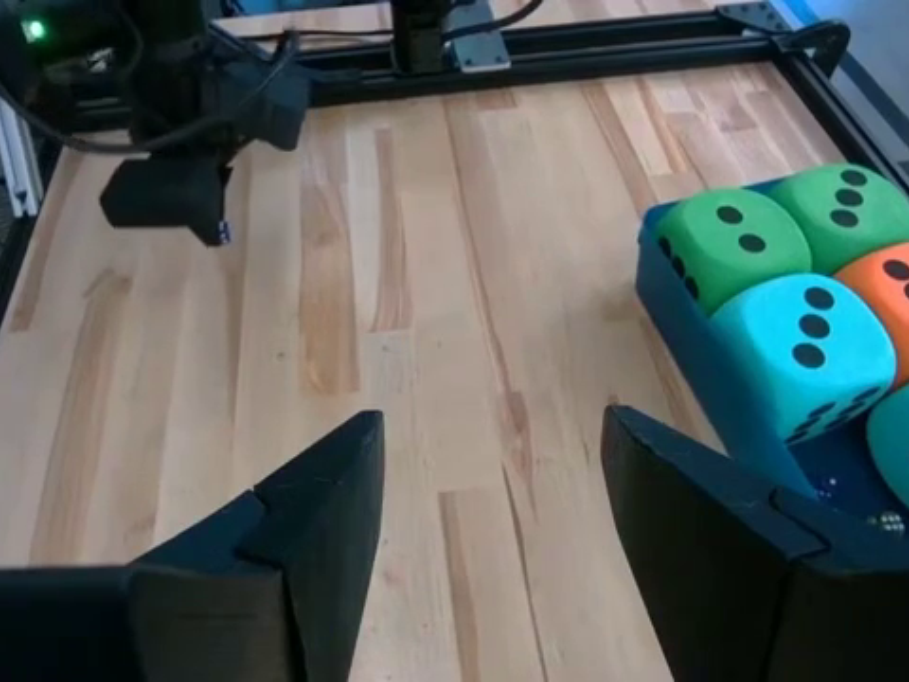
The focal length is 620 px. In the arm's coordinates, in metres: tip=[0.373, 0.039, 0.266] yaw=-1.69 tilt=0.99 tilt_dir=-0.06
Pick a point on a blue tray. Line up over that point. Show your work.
Blue tray: at (822, 466)
Going straight down, the gripper lands at: (509, 671)
Offset right in the image: about 0.201 m
Offset up in the image: about 0.112 m
Image right, in the arm's axes = (cos(yaw), sin(yaw)) = (cos(-1.69), sin(-1.69)) = (-0.119, -0.993)
Image up, in the arm's axes = (-sin(yaw), cos(yaw)) = (0.993, -0.119)
Move = offset right * image right + offset up * image up = 0.201 * (-0.119, -0.993) + 0.112 * (0.993, -0.119) = (0.087, -0.213) m
Target = tip + move = (0.373, 0.039) + (0.087, -0.213) = (0.460, -0.174) m
Length of the move = sqrt(0.087^2 + (-0.213)^2) = 0.230 m
Lined up before moving (within 0.02 m)? 0.230 >= 0.02, so no
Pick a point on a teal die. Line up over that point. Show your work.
Teal die: at (802, 332)
Going straight down, the gripper lands at: (509, 671)
Offset right in the image: about 0.176 m
Offset up in the image: about 0.161 m
Image right, in the arm's axes = (cos(yaw), sin(yaw)) = (cos(-1.69), sin(-1.69)) = (-0.119, -0.993)
Image up, in the arm's axes = (-sin(yaw), cos(yaw)) = (0.993, -0.119)
Move = offset right * image right + offset up * image up = 0.176 * (-0.119, -0.993) + 0.161 * (0.993, -0.119) = (0.139, -0.194) m
Target = tip + move = (0.373, 0.039) + (0.139, -0.194) = (0.512, -0.155) m
Length of the move = sqrt(0.139^2 + (-0.194)^2) = 0.239 m
Lined up before moving (within 0.02 m)? 0.239 >= 0.02, so no
